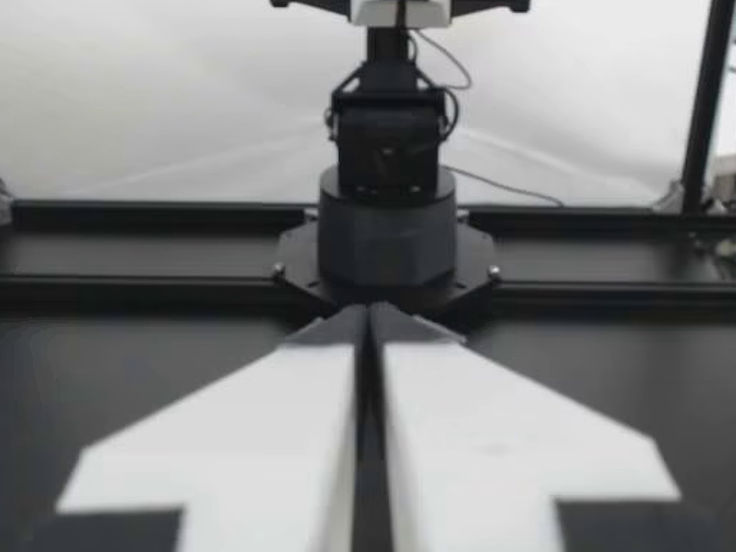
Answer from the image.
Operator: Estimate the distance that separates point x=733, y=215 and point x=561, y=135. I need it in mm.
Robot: Around 196 mm
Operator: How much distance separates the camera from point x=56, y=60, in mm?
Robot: Around 945 mm
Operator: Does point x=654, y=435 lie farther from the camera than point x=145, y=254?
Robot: No
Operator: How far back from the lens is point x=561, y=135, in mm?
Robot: Around 983 mm
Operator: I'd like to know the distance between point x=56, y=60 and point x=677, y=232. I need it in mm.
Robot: Around 656 mm
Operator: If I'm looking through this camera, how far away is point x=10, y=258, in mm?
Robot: Around 867 mm
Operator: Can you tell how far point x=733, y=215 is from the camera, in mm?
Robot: Around 922 mm
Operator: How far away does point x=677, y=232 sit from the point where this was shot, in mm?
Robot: Around 916 mm
